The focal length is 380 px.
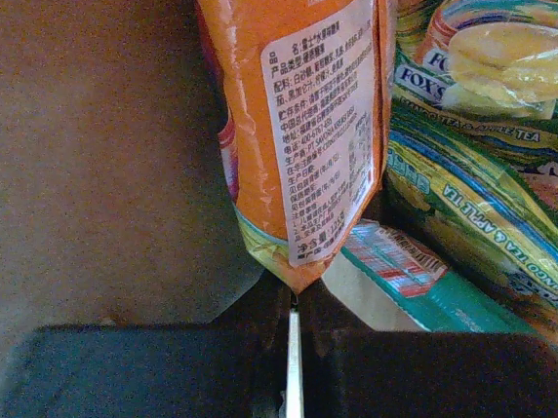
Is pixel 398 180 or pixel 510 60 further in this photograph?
pixel 398 180

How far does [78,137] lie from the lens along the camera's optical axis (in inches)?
2.80

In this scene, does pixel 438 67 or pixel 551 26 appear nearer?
pixel 551 26

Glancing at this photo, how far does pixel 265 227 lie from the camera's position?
0.092 m

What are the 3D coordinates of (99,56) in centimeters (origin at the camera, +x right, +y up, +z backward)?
(-3.3, 2.8, -7.2)

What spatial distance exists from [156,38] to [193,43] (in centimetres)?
1.1

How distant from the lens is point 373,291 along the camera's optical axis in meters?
0.265

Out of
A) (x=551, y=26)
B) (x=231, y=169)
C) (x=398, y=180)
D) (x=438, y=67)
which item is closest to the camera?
(x=231, y=169)

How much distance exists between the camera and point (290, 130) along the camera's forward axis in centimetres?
8.1

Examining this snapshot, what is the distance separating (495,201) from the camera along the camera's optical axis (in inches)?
6.42

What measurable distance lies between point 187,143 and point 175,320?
0.149 feet

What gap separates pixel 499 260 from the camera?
17.1cm

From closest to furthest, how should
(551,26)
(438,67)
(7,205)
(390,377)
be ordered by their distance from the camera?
(390,377)
(7,205)
(551,26)
(438,67)

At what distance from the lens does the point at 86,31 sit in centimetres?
6.9

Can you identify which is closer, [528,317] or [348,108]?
[348,108]

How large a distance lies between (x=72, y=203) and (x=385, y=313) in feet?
0.852

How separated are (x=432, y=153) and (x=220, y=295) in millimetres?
126

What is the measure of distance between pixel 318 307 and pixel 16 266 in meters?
0.062

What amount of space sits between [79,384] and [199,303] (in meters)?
0.077

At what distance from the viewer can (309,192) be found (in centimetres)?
9.4

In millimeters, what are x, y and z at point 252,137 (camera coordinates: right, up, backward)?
(-5, 14, -78)

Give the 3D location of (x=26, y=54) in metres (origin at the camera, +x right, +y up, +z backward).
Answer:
(-0.040, 0.024, -0.062)

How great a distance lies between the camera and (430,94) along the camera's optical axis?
0.182m
